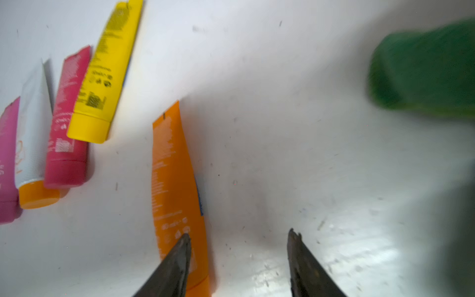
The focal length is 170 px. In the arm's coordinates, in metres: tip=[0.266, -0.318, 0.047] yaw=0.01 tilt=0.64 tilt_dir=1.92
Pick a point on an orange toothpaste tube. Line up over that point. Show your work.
Orange toothpaste tube: pixel (177, 208)
Spot straight below the gripper: (247, 221)
Error right in the image ≈ -0.048 m
Error up in the image ≈ 0.011 m
Image right, in the arm's axes = (cos(yaw), sin(yaw)) = (cos(0.01), sin(0.01)) = (1.000, 0.010)
Image up, in the arm's axes = (-sin(yaw), cos(yaw)) = (-0.010, 1.000)
Move = error right · image right + error up · image up = -0.048 · (1.000, 0.010) + 0.011 · (-0.010, 1.000) = (-0.048, 0.011) m
Target = tip + move = (0.266, -0.318) + (-0.048, 0.011) = (0.218, -0.307) m
Length of the move = √((-0.048)² + 0.011²) = 0.049 m
Lined up already (within 0.02 m)? 0.049 ≥ 0.02, so no
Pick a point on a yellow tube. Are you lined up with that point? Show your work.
Yellow tube: pixel (101, 88)
Spot straight below the gripper: (247, 221)
Error right in the image ≈ -0.138 m
Error up in the image ≈ 0.110 m
Image right, in the arm's axes = (cos(yaw), sin(yaw)) = (cos(0.01), sin(0.01)) = (1.000, 0.010)
Image up, in the arm's axes = (-sin(yaw), cos(yaw)) = (-0.010, 1.000)
Move = error right · image right + error up · image up = -0.138 · (1.000, 0.010) + 0.110 · (-0.010, 1.000) = (-0.139, 0.109) m
Target = tip + move = (0.266, -0.318) + (-0.139, 0.109) = (0.127, -0.209) m
Length of the move = √((-0.139)² + 0.109²) = 0.177 m
Lined up (within 0.02 m)? 0.177 ≥ 0.02, so no
